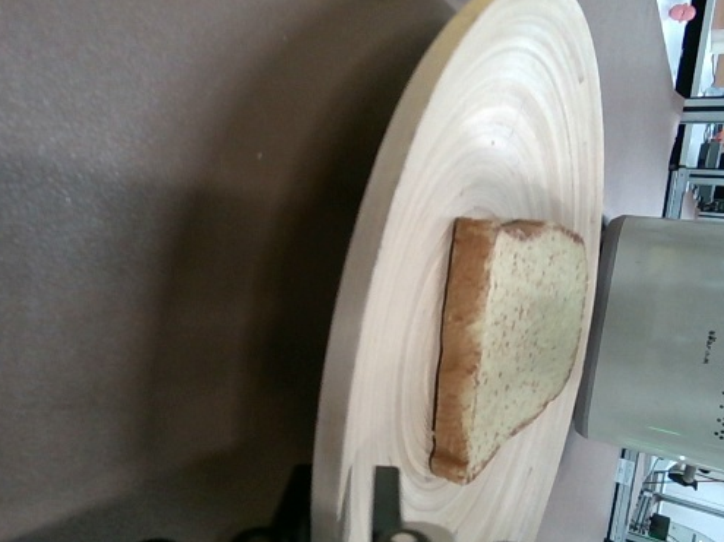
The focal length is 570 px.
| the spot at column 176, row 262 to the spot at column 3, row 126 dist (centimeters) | 4.6 |
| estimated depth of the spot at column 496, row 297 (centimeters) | 23.5 |
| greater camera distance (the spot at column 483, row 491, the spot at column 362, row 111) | spot at column 483, row 491 |
